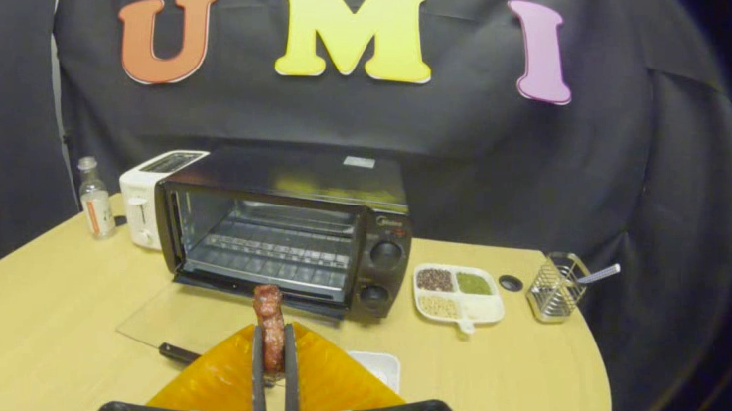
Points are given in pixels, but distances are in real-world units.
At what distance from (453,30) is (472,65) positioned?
0.338 ft

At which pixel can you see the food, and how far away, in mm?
(270,324), 127 mm

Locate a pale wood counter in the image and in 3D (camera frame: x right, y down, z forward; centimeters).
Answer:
(50,334), at (-42.2, 22.4, 24.3)

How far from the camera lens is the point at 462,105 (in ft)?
2.256

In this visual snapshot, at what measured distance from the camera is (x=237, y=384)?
83 mm

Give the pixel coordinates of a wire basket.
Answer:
(557, 287)

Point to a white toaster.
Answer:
[149,201]

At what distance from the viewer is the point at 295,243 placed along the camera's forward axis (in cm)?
53.6

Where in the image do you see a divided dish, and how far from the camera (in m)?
(460,293), 0.497 m

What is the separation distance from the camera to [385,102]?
2.270 feet

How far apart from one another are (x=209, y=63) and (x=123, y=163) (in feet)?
1.398

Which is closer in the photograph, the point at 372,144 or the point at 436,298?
the point at 436,298

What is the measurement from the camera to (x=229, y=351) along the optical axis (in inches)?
4.10

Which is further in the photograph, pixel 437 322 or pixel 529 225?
pixel 529 225

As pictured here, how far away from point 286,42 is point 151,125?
43.9 centimetres

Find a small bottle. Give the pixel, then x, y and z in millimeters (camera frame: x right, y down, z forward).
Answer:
[95,201], at (-526, -9, 467)

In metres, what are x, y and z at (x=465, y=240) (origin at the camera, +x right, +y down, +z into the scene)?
(0.272, 0.106, 0.829)

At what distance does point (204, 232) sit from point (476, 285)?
1.569ft

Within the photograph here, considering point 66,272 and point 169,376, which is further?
point 66,272

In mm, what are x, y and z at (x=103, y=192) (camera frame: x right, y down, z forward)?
(-523, -31, 488)

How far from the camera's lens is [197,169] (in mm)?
426

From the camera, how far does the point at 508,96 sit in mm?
672

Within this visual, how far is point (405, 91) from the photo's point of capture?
0.682 metres
